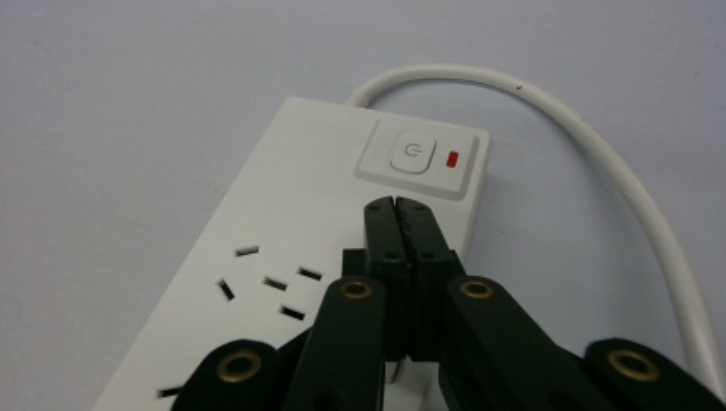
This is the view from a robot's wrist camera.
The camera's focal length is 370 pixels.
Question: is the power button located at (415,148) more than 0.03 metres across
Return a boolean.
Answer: false

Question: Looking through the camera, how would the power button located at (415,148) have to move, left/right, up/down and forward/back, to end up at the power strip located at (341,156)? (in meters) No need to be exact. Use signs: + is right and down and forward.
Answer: [-0.03, 0.00, 0.01]

